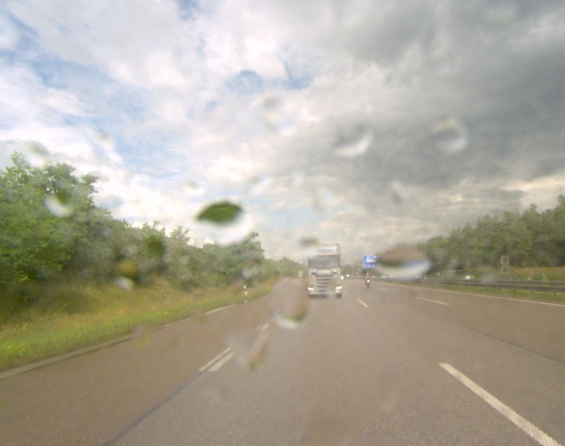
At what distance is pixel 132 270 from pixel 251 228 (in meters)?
31.5

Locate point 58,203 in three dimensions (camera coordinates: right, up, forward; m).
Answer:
(-10.55, 0.73, 19.97)

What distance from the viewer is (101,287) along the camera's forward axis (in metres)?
24.0

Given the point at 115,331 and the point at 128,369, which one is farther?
the point at 115,331

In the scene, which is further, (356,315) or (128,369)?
(356,315)

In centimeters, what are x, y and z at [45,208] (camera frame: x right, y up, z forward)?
(-1122, 48, 2003)

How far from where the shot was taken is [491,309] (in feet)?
47.9

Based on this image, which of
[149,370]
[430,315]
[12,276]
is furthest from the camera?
[12,276]

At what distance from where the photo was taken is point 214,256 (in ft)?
166

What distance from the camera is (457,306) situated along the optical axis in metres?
16.5

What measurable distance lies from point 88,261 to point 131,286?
12.1 ft

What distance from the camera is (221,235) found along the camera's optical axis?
53624 mm

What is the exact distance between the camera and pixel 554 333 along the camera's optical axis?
8.59 m

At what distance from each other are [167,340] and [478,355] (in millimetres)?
8130

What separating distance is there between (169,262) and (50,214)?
16473mm

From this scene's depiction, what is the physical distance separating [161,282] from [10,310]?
52.8ft

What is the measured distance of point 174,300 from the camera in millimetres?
29065

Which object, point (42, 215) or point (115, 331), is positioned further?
point (42, 215)

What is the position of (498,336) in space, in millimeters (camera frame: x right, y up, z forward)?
(5360, -2779, 8502)

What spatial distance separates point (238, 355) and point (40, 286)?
1611 centimetres

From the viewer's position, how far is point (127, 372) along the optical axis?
706cm

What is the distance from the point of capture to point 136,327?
506 inches

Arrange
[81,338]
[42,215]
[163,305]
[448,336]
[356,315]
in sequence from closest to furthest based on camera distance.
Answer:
[448,336] → [81,338] → [356,315] → [42,215] → [163,305]
